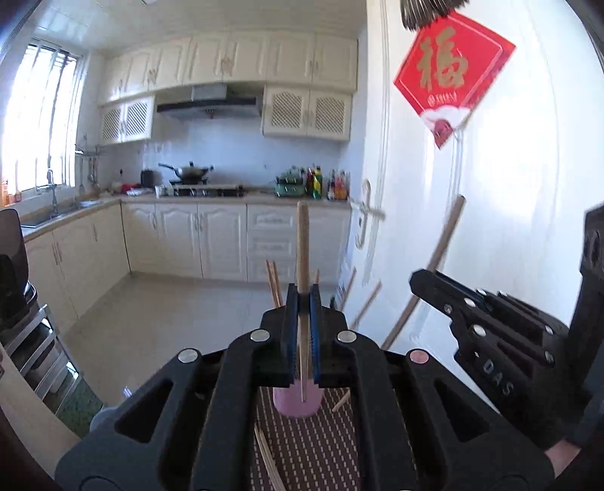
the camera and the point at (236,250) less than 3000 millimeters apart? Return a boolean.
True
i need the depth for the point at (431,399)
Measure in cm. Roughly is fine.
4 centimeters from the camera.
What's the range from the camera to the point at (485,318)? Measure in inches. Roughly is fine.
Roughly 4 inches from the viewpoint.
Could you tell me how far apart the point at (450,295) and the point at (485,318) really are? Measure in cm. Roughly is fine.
Roughly 3 centimeters in a straight line.
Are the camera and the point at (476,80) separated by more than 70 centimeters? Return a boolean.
False
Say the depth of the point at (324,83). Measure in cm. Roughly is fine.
I'd say 161 centimeters.
